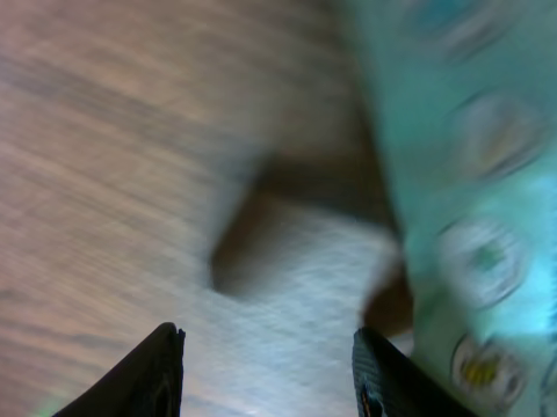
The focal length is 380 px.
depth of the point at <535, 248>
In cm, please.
7.1
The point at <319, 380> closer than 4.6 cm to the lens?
nope
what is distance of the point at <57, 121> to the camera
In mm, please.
94
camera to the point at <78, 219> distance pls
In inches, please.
4.3
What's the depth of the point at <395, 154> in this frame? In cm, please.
7.3
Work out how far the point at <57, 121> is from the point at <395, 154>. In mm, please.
82
